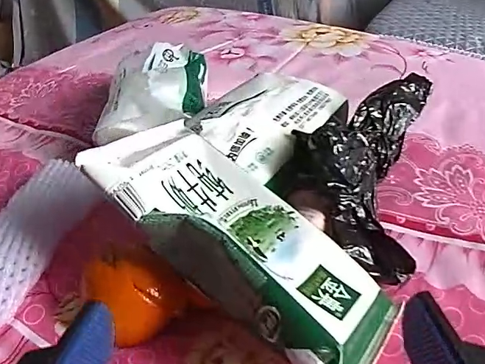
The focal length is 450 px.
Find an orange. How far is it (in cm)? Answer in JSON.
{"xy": [132, 296], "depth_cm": 21.8}
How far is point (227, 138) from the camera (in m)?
0.280
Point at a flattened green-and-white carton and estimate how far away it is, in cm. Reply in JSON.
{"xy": [257, 259], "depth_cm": 20.4}
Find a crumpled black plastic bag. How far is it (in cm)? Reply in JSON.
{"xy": [360, 163], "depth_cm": 27.7}
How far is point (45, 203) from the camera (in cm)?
28.6
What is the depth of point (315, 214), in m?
0.278
